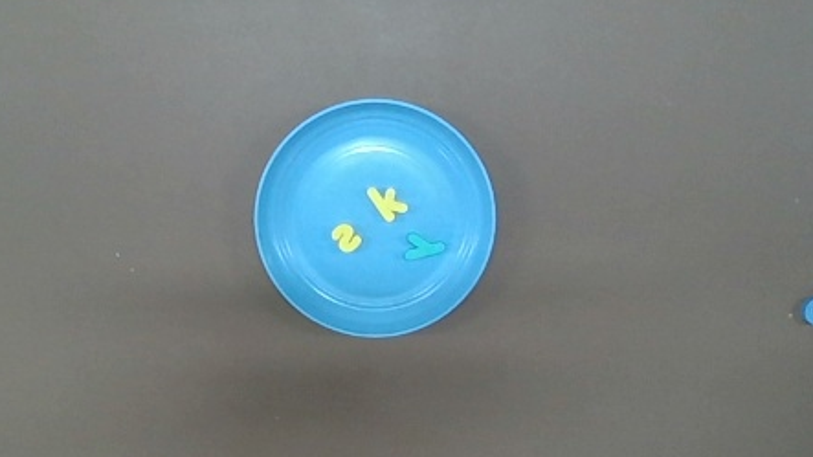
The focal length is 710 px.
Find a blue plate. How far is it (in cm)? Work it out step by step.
Location: (333, 167)
Edges: (254, 218), (496, 218)
Size in pixels = 496 - 254 = 242 px
True size ≈ 19.8 cm
Depth = focal length × true size / size in pixels = 710 × 19.8 / 242 = 58.1 cm
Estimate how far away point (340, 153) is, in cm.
59.2
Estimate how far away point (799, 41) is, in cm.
57.3
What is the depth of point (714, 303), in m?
0.610
